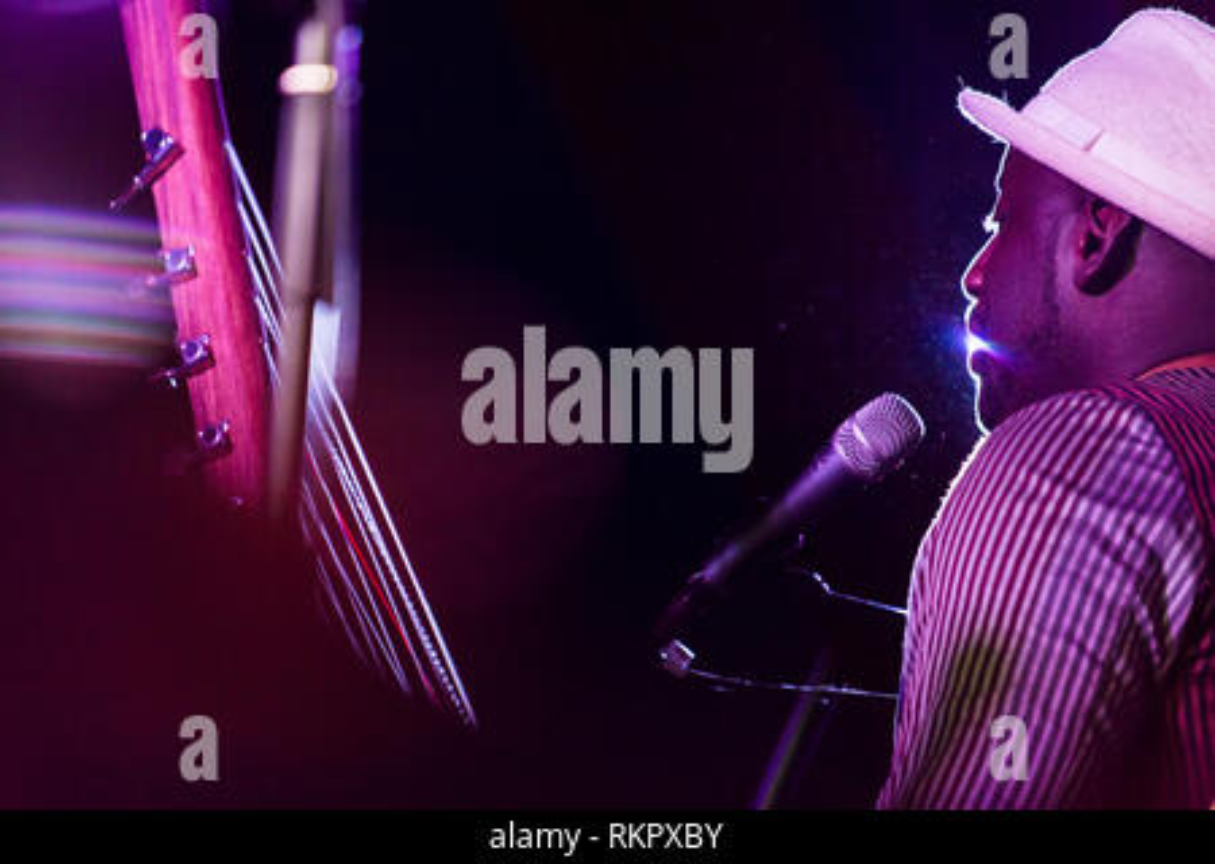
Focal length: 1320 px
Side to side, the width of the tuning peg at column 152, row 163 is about 0.018 m.
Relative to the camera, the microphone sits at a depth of 0.698 m.
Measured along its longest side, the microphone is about 0.180 m.
